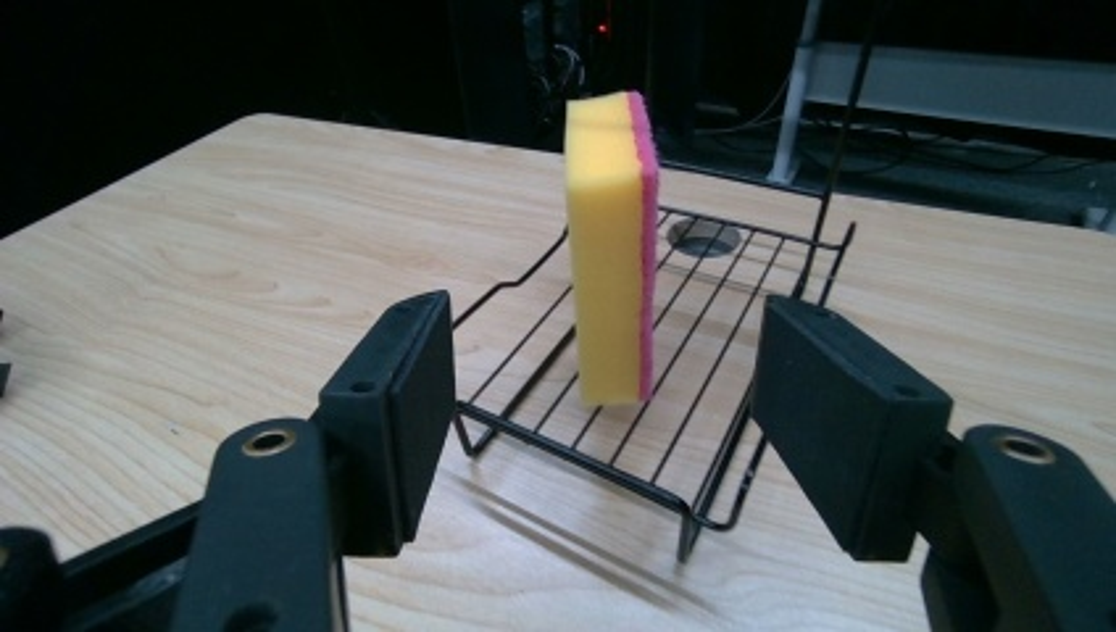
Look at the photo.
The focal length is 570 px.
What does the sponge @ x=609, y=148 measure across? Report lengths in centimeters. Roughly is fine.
3cm
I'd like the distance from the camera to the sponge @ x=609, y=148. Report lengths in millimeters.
192mm
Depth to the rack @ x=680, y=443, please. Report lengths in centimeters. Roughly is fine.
27cm
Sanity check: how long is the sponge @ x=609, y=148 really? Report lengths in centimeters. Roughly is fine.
12cm
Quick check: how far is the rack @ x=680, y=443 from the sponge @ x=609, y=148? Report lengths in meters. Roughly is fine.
0.15m
